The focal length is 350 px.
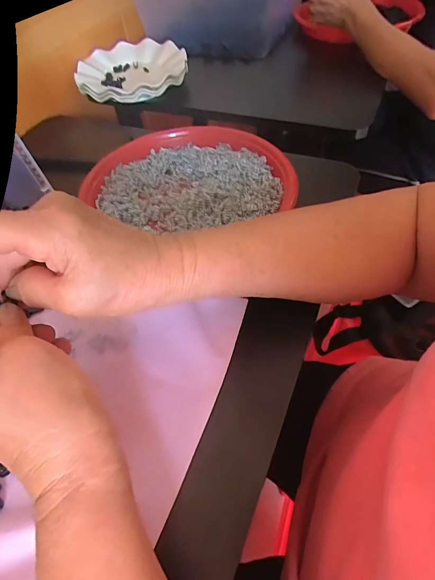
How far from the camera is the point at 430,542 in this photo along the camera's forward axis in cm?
15.7

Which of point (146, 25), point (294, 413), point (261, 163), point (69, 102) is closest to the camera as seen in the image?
point (261, 163)

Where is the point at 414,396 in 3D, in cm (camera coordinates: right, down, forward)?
(11.6, 6.2, 20.7)

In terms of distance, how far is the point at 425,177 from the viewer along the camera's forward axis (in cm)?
72.4

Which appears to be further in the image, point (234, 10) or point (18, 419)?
point (234, 10)

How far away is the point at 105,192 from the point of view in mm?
413

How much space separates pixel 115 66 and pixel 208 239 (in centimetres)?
53.3

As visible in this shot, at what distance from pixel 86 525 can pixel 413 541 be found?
14.9 cm

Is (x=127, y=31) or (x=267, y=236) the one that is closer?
(x=267, y=236)

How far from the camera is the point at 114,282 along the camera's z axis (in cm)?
20.4

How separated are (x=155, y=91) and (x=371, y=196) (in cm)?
40.0

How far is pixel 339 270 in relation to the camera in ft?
0.873

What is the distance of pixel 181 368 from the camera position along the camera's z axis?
11.34 inches

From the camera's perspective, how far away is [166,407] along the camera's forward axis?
0.268 m

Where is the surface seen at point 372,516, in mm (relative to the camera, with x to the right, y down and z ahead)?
(89, 130, 204)

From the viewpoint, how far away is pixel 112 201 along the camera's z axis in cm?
40.0

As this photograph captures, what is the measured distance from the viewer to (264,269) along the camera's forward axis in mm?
255

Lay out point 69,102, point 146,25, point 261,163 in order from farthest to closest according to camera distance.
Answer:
point 146,25 → point 69,102 → point 261,163

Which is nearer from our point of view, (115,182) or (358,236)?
(358,236)

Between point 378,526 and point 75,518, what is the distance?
0.157m

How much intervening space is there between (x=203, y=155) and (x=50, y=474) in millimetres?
371

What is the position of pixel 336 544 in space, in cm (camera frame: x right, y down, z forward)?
(8.2, 17.4, 24.2)

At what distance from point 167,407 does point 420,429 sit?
16.7 cm
